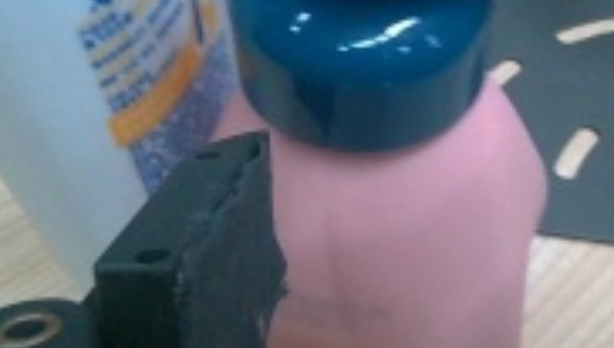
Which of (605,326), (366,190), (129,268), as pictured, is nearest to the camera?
(129,268)

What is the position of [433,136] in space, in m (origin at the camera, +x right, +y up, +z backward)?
(0.020, 0.006, -0.112)

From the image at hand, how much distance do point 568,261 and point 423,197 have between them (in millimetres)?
120

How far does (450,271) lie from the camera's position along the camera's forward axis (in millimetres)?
121

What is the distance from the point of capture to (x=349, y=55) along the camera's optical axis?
0.084 meters

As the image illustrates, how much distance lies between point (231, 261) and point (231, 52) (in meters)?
0.080

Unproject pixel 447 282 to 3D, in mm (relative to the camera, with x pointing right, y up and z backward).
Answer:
(24, -18, -122)

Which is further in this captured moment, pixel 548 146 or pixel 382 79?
pixel 548 146

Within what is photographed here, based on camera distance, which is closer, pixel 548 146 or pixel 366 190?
pixel 366 190

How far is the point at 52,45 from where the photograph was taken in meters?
0.111

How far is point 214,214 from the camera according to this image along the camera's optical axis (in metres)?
0.081

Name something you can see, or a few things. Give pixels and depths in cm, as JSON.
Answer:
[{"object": "pink pump bottle", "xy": [399, 268], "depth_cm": 11.9}]

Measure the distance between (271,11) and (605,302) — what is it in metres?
0.160

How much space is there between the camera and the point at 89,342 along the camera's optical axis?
0.225ft

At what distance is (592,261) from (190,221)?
6.64 inches

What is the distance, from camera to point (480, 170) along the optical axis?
0.117m

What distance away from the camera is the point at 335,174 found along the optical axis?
0.098 m

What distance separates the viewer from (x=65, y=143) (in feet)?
0.408
